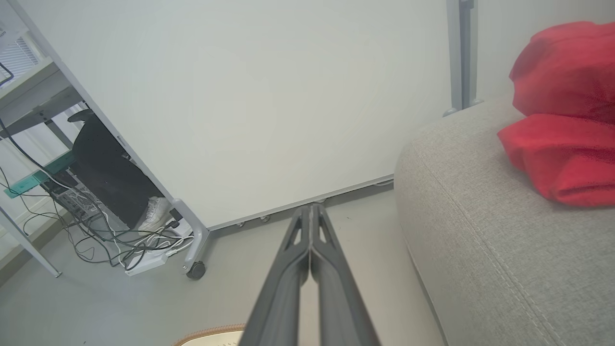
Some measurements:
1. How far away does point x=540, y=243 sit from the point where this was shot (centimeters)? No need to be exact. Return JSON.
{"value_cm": 19}
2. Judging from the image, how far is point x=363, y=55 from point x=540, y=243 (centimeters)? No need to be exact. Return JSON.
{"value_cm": 55}
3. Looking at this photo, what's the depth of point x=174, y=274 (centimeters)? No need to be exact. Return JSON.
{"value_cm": 88}
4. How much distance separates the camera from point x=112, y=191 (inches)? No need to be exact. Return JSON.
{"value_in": 45}
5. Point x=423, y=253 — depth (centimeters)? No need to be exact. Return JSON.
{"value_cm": 35}
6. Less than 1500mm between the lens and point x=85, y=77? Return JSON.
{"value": true}
